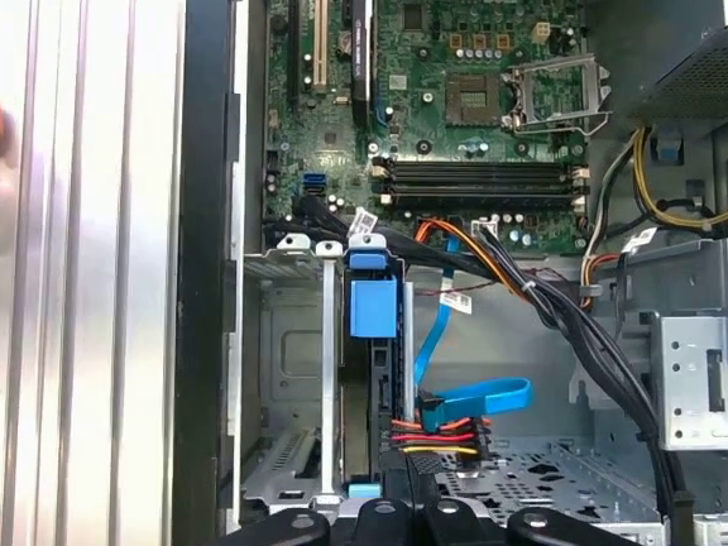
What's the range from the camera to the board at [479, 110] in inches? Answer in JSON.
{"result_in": 15.1}
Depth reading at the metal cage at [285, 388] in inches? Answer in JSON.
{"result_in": 15.0}
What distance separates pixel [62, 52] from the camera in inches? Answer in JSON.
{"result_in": 16.3}
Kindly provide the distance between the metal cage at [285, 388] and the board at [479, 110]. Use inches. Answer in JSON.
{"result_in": 10.2}
